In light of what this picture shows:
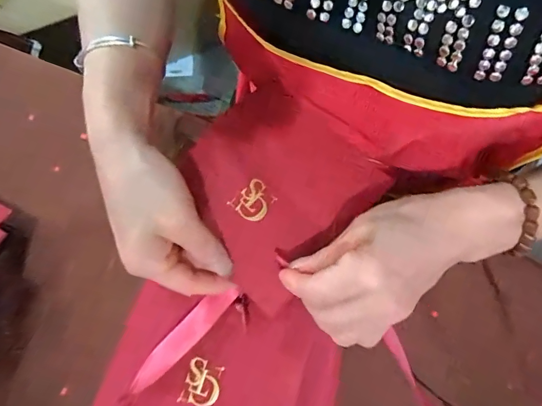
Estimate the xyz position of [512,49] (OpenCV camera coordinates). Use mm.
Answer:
(100, -64, 148)

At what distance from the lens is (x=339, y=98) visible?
290 mm

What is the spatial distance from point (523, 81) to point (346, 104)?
0.469 feet

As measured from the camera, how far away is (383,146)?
0.284m

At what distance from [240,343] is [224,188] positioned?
0.116 meters

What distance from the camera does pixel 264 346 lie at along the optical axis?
29.5 cm

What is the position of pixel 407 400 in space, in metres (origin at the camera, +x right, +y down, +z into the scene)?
(0.108, 0.156, 0.310)

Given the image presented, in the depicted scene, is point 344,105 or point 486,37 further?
point 344,105

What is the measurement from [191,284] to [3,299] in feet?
0.632

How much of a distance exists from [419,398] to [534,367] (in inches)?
3.77

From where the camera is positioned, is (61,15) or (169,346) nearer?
(169,346)

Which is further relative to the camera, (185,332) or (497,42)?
(185,332)

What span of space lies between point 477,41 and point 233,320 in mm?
240

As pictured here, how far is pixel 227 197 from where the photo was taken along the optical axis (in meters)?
0.310

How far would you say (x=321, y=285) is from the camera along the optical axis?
0.751 feet

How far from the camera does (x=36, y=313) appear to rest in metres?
0.360

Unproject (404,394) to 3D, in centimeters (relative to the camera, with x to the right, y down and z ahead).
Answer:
(10.7, 15.2, 31.2)

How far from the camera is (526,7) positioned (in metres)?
0.137

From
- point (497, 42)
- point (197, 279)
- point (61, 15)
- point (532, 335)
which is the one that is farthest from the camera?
point (61, 15)

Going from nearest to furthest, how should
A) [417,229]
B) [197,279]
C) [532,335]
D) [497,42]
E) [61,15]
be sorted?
1. [497,42]
2. [417,229]
3. [197,279]
4. [532,335]
5. [61,15]

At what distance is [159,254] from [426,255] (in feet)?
0.537

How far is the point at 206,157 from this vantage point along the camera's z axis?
1.025 feet

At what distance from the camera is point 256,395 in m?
0.293
